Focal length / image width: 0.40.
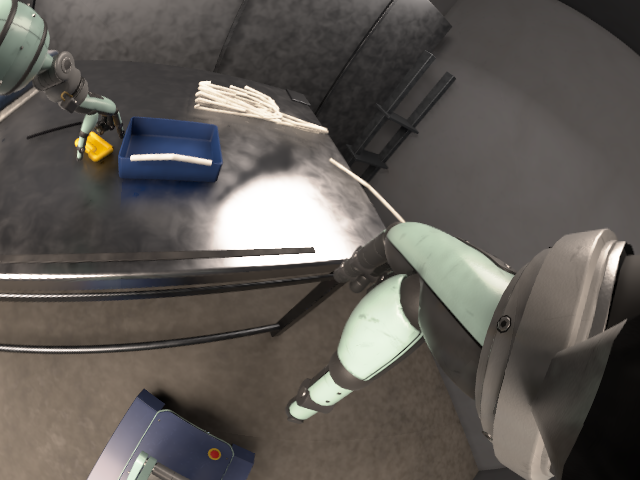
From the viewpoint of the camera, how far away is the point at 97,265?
289mm

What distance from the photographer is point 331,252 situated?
1.870 ft

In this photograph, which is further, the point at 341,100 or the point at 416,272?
the point at 341,100

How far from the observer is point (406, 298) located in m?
0.08

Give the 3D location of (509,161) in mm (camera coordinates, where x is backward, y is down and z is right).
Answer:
(-1253, -497, 1199)

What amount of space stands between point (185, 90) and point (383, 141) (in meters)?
1.78

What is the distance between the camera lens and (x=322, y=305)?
1.52 metres

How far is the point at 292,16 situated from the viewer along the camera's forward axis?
98.8 centimetres

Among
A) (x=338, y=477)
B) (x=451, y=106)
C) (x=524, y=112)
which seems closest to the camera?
(x=338, y=477)

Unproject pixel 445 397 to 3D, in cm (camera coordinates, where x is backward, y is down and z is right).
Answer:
(-152.3, 119.8, 95.5)

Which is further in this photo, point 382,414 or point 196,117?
point 382,414

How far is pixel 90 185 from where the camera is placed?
34.3 centimetres

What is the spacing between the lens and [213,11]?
2.682ft

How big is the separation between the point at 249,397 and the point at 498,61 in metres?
2.54

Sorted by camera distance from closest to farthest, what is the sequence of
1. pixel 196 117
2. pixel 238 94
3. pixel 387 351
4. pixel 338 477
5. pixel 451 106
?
pixel 387 351 < pixel 196 117 < pixel 238 94 < pixel 338 477 < pixel 451 106

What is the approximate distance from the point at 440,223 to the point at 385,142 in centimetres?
87.8

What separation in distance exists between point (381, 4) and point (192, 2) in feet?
3.43

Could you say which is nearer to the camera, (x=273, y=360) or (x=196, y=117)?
(x=196, y=117)

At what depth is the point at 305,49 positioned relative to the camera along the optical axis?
119.3cm

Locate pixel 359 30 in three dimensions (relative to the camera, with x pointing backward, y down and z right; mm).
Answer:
(-1161, -1259, 237)

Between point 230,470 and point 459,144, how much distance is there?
2227 mm

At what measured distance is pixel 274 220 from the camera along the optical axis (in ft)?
1.77

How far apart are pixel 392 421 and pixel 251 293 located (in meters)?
1.15
